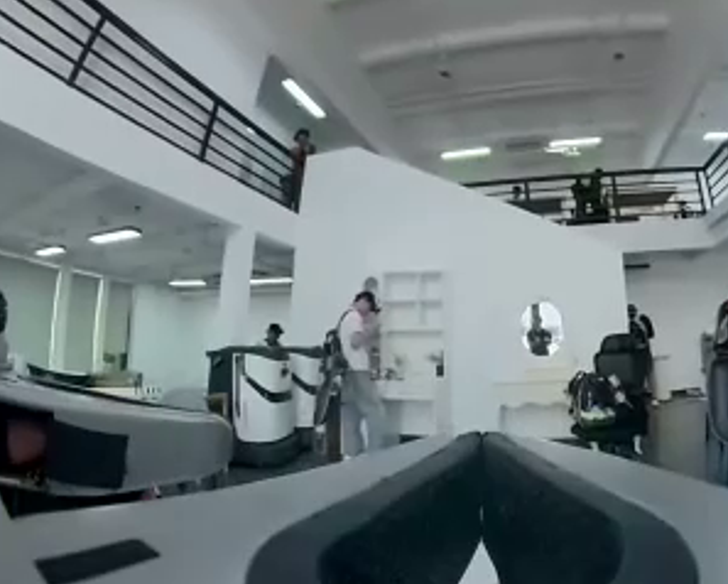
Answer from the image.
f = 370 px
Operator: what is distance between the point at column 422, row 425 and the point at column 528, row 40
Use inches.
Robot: 220.0 in
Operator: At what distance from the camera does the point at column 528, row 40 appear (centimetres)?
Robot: 455.3 cm
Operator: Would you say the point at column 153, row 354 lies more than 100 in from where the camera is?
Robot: yes
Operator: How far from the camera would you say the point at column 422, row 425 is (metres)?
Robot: 3.740 m
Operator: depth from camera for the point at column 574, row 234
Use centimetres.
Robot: 317.0 cm
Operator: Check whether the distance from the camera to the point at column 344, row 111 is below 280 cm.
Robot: no
